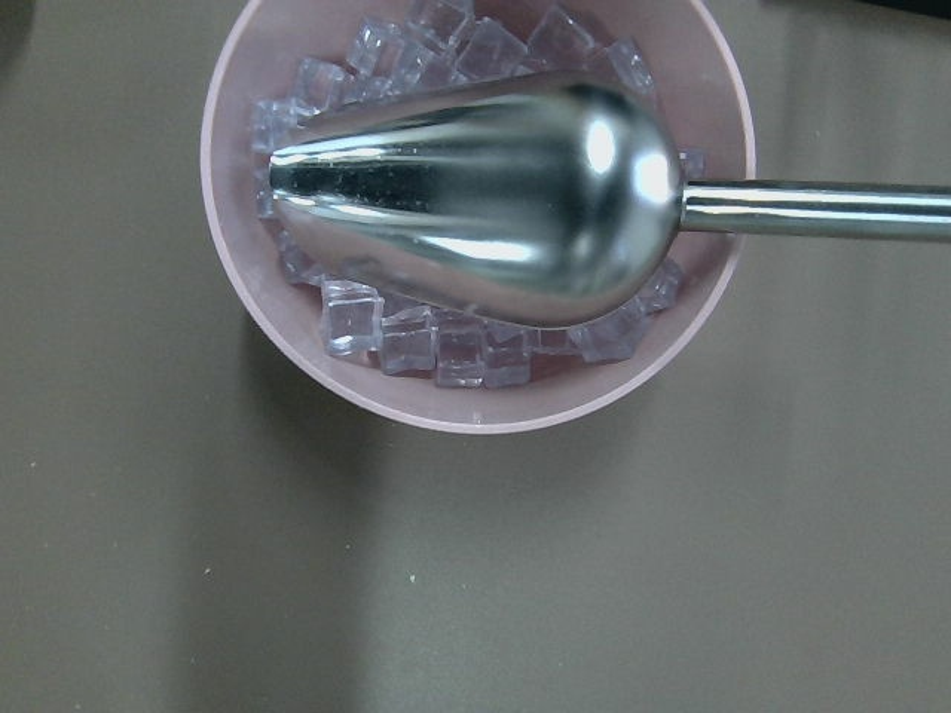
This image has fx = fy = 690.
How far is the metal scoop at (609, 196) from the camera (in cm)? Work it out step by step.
Real size ~ 7.8 cm
Opposite edges: (590, 78), (627, 299)
Size in the image = sqrt((627 - 590)**2 + (299 - 78)**2) = 224 px
Distance = focal length * real size / size in the image = 690 * 7.8 / 224 = 24.0 cm
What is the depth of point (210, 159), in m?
0.244
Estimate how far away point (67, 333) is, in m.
0.333
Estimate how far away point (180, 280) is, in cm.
33.7
